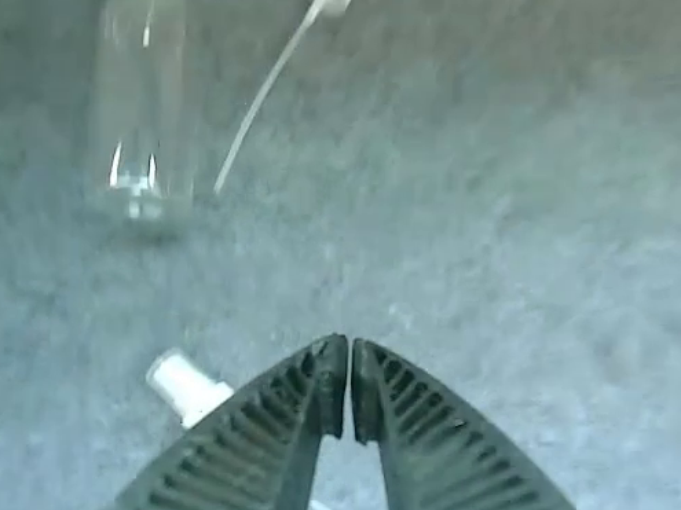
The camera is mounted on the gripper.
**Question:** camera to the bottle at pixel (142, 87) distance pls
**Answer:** 29.6 centimetres

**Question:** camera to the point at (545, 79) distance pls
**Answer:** 28.7 centimetres

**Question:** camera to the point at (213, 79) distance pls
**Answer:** 29.5 centimetres

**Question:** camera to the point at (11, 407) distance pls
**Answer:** 27.1 centimetres

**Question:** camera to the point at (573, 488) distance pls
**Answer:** 25.3 centimetres

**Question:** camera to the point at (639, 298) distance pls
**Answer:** 26.6 centimetres

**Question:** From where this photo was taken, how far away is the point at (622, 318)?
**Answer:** 26.5 centimetres

